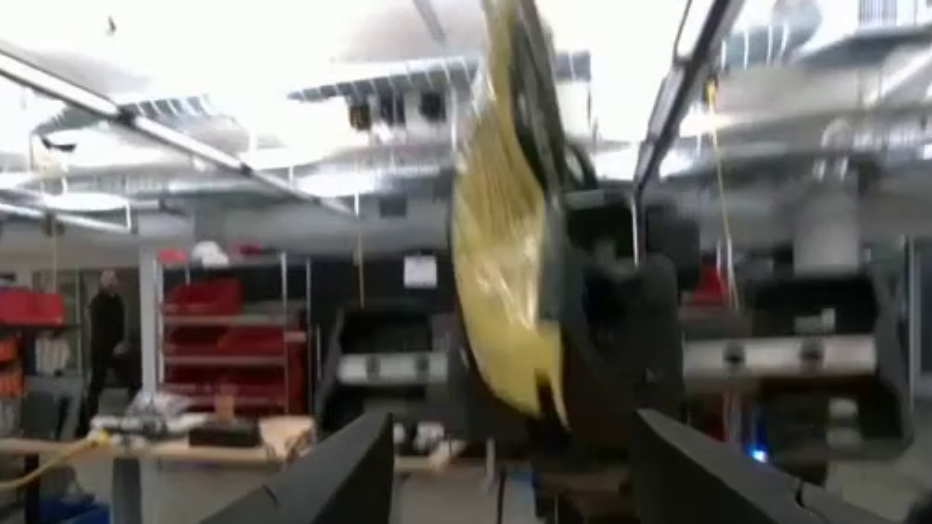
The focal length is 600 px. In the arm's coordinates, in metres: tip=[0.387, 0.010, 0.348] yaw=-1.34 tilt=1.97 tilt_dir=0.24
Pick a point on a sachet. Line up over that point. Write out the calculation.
Sachet: pixel (500, 238)
Where the gripper would land: (515, 440)
Error right in the image ≈ -0.002 m
Error up in the image ≈ 0.019 m
Image right, in the arm's axes = (cos(yaw), sin(yaw)) = (cos(-1.34), sin(-1.34)) = (0.229, -0.973)
Image up, in the arm's axes = (-sin(yaw), cos(yaw)) = (0.973, 0.229)
Move = error right · image right + error up · image up = -0.002 · (0.229, -0.973) + 0.019 · (0.973, 0.229) = (0.018, 0.006) m
New position = tip + move = (0.387, 0.010) + (0.018, 0.006) = (0.405, 0.016) m
Length of the move = √(0.018² + 0.006²) = 0.019 m
Lined up before the move (within 0.02 m)? 0.019 < 0.02, so yes
